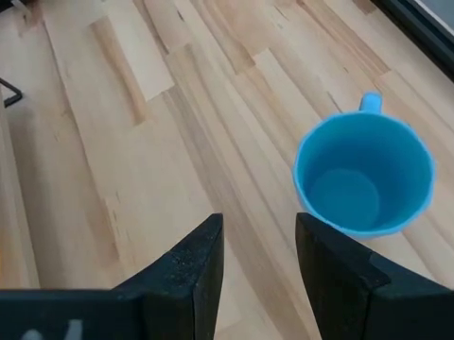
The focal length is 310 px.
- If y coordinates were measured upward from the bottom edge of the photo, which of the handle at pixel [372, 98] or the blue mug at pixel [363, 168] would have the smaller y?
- The blue mug.
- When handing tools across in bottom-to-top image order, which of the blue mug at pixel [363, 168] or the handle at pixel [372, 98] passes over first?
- The blue mug.
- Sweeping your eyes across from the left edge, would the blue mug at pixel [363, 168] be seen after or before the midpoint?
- After.
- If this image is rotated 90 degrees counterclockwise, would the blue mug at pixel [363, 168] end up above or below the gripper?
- Above.
